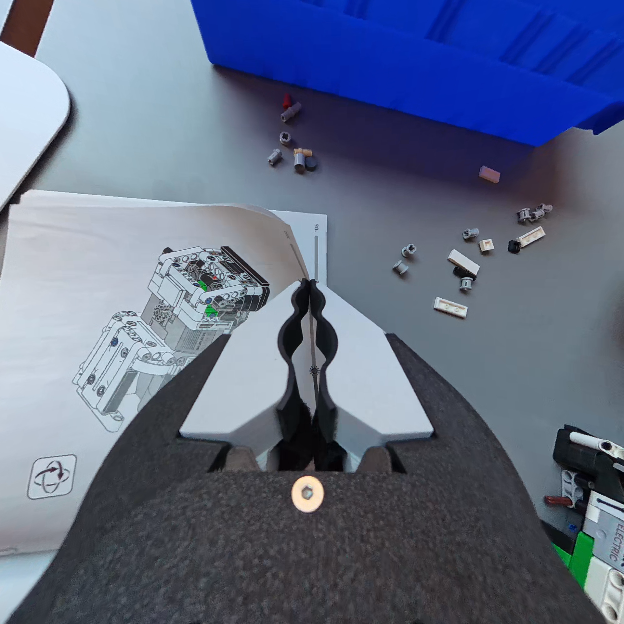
The z-distance from the camera to the spot at (274, 466) is 15cm.
The direct distance between the spot at (480, 79) and the spot at (274, 466) works out to 27cm.
Looking through the camera, the spot at (286, 596) is about 4cm away.
The distance between the lens and the spot at (407, 92) is 18cm.
The estimated depth of the spot at (574, 363) from the camera is 20cm.
The 3D distance between the spot at (574, 363) and the spot at (407, 92) comes to 23cm.
The distance from the camera to the spot at (513, 250) is 20cm.
